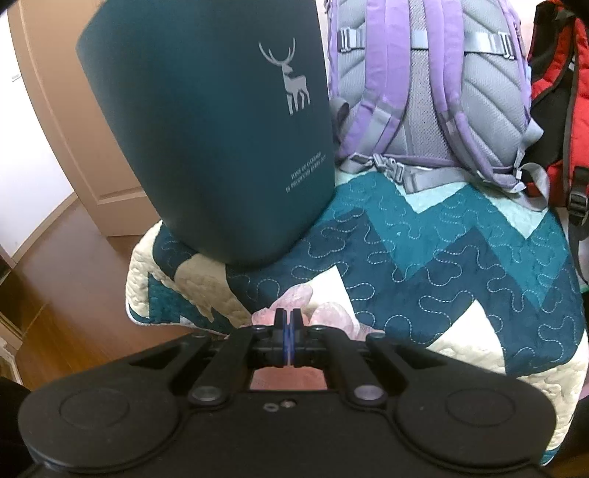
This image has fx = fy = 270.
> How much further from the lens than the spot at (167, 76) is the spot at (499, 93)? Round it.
About 0.10 metres
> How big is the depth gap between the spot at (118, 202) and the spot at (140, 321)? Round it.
About 0.52 metres
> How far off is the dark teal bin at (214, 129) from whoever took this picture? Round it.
About 0.18 metres
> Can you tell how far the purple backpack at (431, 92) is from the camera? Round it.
About 0.30 metres
